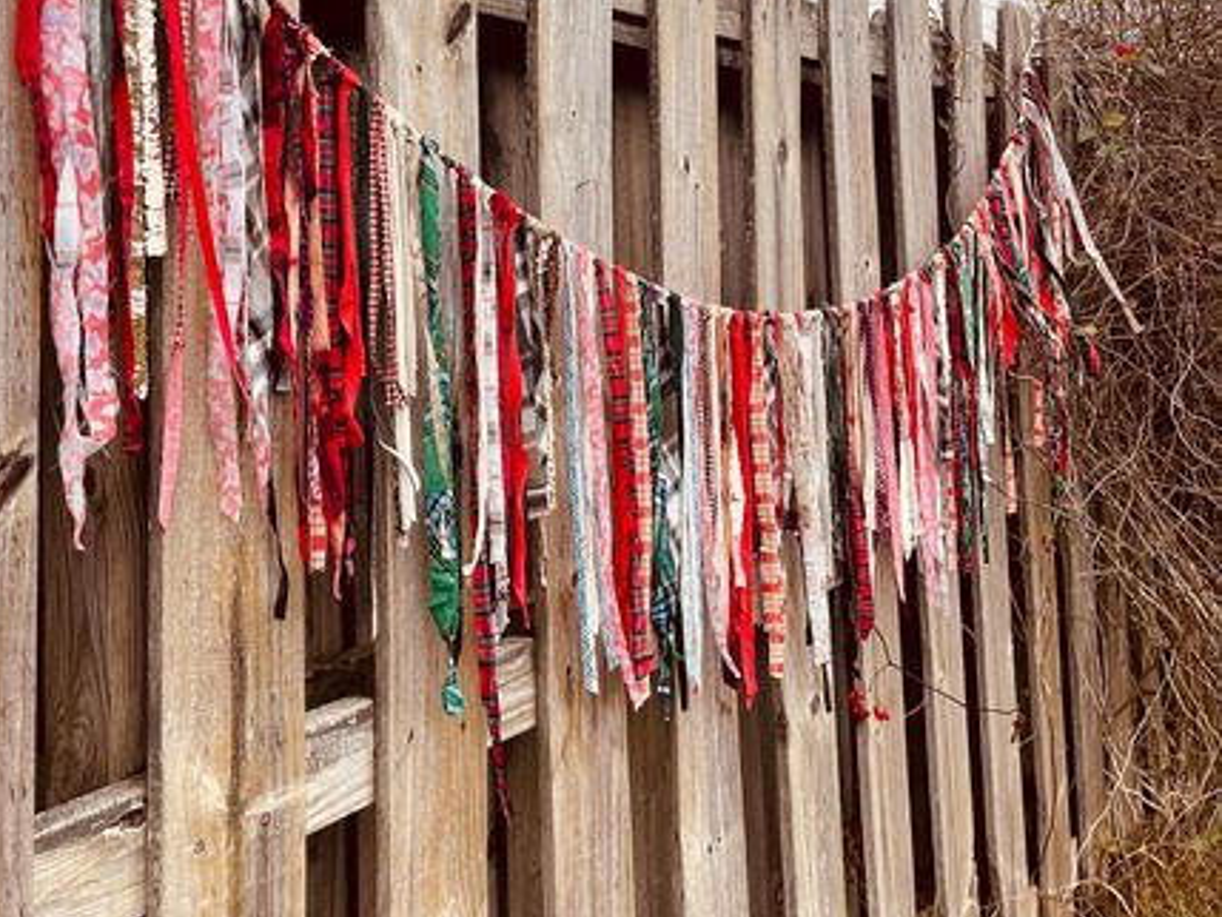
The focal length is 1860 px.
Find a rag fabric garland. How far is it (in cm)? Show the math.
Position in the image: (482, 314)
Opposite edges: (21, 75), (978, 570)
Span in the image = √((978 - 21)² + (570 - 75)²) = 1077 px
Actual span ≈ 112.4 cm
Distance from the camera = focal length × actual span / span in the image = 1860 × 112.4 / 1077 = 194.1 cm
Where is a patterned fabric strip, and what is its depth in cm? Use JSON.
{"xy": [72, 140], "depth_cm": 151.5}
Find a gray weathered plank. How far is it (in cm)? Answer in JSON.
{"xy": [217, 576], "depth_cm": 168.9}
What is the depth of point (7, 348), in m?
1.53
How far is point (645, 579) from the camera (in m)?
2.16
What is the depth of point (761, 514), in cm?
240.2
